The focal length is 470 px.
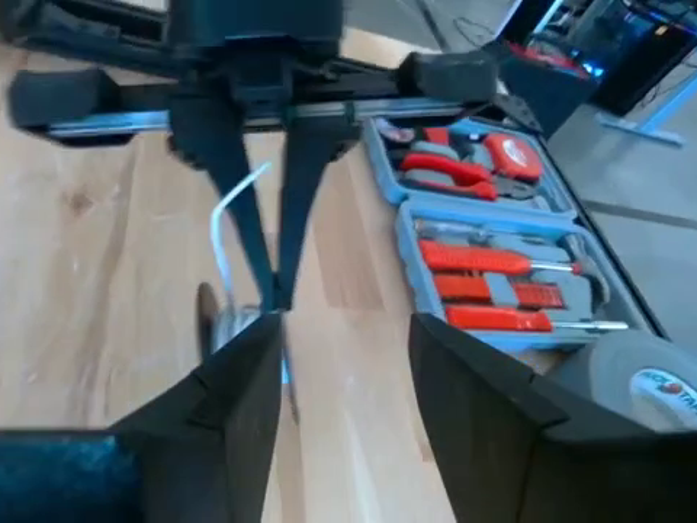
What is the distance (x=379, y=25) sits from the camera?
269.5 cm

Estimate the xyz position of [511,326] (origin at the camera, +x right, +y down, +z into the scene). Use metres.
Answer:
(0.114, 0.045, 0.341)

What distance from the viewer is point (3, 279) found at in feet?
0.794

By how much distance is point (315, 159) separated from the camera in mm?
183

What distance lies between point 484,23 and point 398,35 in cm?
89.5

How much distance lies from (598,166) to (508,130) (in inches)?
94.09

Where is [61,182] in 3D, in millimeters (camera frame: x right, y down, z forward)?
(-191, -53, 294)

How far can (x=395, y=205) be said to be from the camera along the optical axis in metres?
0.395

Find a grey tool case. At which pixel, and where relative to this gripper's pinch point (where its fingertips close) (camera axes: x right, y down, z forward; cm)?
[497,218], offset (12.5, -5.5, 30.2)

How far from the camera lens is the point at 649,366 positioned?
33.2 centimetres

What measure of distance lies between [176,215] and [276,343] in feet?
0.839

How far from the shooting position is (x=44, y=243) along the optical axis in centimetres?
26.4

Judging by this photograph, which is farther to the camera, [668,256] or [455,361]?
[668,256]

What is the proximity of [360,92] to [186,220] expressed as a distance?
6.96 inches

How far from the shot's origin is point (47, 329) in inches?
9.30

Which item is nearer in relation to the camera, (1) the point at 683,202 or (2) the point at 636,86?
(1) the point at 683,202

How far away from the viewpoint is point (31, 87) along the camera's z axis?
154mm

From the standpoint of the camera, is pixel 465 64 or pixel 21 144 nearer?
pixel 465 64
